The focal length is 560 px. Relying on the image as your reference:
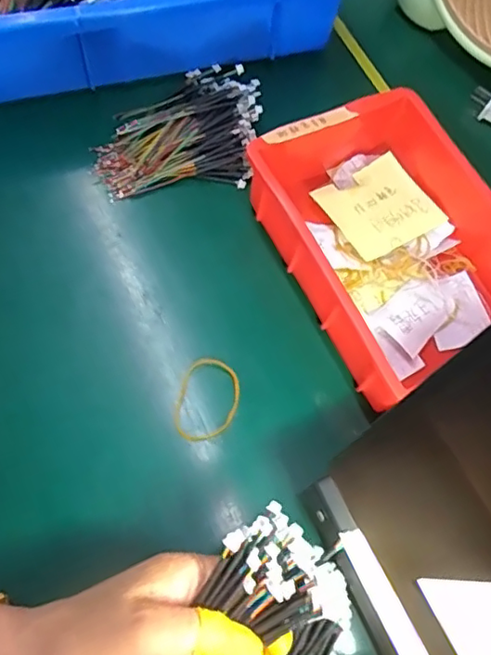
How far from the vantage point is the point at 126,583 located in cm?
25.7

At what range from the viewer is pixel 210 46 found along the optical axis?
0.458m

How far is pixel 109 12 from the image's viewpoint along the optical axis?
394mm

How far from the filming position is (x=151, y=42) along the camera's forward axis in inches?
17.19

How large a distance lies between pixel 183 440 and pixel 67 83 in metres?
0.307

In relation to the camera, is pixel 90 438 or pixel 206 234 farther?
pixel 206 234

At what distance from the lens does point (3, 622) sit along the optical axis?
0.847 ft

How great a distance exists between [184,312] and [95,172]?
137mm

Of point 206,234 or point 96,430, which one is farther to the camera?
point 206,234

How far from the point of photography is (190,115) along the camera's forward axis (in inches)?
17.63

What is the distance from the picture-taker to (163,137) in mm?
436

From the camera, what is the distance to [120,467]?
0.340 meters

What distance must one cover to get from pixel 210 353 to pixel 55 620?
0.595 ft

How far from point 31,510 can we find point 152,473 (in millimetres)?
74

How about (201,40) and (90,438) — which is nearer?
(90,438)

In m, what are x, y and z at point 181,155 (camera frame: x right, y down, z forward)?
(-0.051, -0.134, 0.435)

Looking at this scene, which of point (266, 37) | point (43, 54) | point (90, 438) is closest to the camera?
point (90, 438)

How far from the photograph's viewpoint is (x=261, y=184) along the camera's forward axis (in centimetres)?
39.2

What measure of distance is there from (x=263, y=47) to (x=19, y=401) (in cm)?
34.5

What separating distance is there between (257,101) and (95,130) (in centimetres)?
13.3

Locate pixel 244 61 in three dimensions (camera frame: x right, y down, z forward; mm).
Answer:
(-2, -229, 480)

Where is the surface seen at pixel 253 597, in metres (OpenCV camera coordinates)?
(0.003, 0.124, 0.263)

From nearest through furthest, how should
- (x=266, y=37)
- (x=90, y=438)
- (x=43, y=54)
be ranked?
1. (x=90, y=438)
2. (x=43, y=54)
3. (x=266, y=37)
